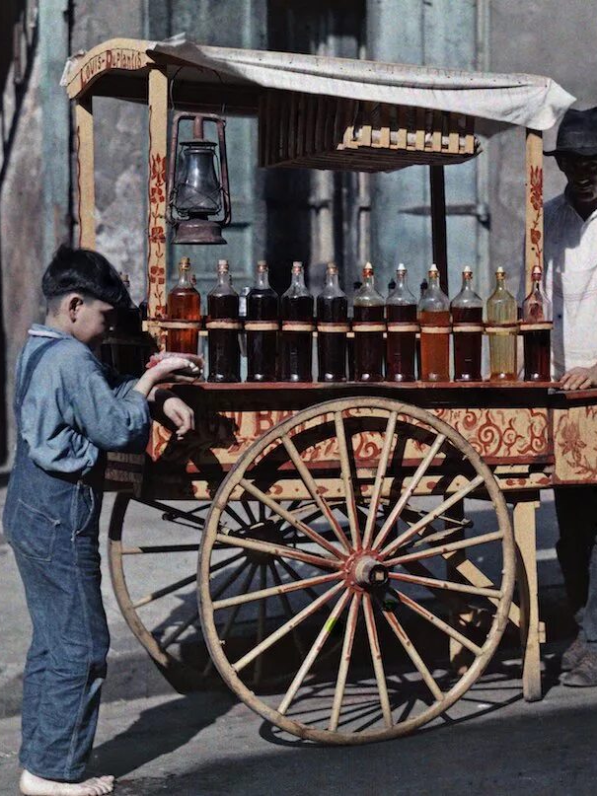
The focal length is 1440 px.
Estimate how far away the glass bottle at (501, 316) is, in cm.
476.6
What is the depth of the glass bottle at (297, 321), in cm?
462.9
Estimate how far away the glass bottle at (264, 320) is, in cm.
459.8
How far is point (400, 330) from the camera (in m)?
4.680
